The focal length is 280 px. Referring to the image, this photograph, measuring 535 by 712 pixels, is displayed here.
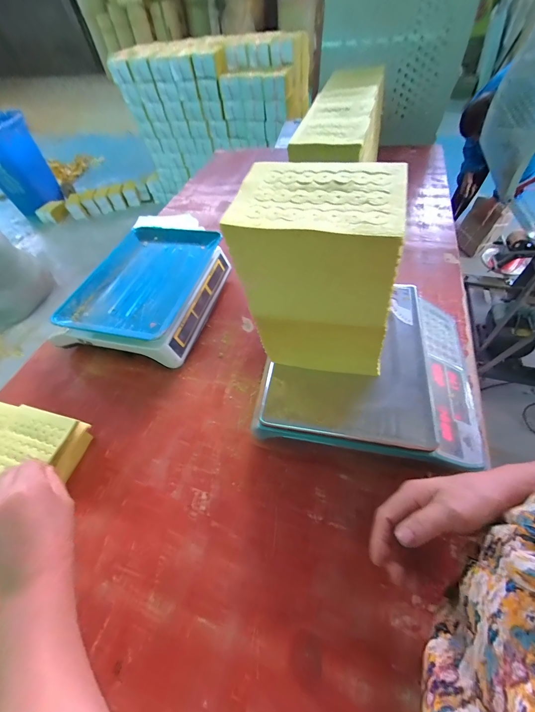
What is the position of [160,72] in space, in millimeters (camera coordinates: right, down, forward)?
(-671, -1784, 1756)

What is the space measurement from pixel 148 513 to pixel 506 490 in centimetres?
45.4

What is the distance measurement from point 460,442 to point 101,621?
0.526 m

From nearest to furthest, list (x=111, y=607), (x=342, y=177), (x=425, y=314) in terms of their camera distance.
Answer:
(x=342, y=177) < (x=111, y=607) < (x=425, y=314)

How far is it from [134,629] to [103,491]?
184 mm

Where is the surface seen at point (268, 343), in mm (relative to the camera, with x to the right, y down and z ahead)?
(1, -18, 389)

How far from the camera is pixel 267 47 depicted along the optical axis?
1.648 meters

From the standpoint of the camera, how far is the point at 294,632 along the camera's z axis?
1.101ft

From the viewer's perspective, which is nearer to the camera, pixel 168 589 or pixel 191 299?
pixel 168 589

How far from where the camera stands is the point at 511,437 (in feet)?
4.312

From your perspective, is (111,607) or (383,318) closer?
(383,318)

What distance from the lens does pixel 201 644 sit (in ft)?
1.099

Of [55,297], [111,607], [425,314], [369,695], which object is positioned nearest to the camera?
[369,695]

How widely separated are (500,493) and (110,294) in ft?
2.225

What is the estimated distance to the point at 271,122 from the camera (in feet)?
6.124

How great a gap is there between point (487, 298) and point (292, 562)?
1.723 meters

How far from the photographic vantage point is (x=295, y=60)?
1708 mm

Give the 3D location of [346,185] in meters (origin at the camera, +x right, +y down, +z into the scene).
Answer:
(0.076, -0.163, 0.267)

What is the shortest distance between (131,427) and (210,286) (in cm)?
32.8

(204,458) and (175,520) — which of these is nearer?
(175,520)

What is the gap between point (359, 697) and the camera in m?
0.300

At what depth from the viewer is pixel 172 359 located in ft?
1.731

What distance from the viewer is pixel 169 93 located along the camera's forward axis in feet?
6.037
